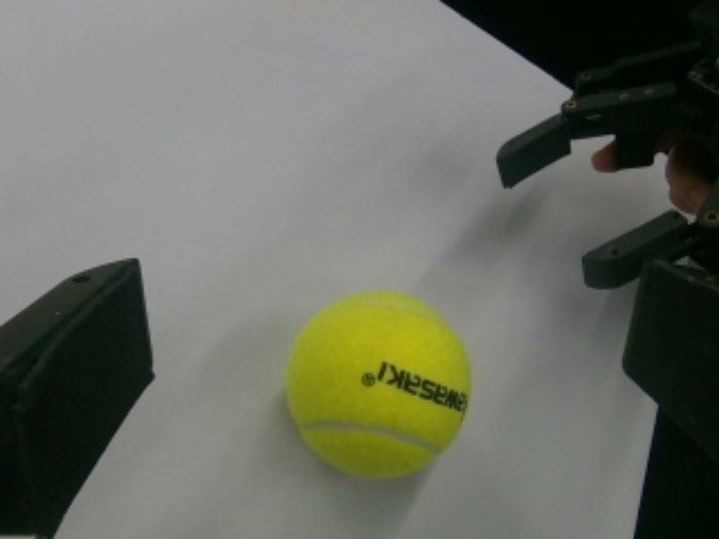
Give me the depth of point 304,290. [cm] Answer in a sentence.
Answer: Along the camera's viewing axis, point 304,290 is 23 centimetres out.
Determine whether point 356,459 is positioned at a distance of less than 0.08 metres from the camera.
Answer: no
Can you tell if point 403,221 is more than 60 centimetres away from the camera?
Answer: no
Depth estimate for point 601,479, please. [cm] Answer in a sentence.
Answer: Along the camera's viewing axis, point 601,479 is 23 centimetres out.
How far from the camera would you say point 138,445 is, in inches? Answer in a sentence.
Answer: Measured from the camera, point 138,445 is 7 inches away.
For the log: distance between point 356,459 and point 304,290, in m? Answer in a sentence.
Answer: The direct distance between point 356,459 and point 304,290 works out to 0.09 metres.
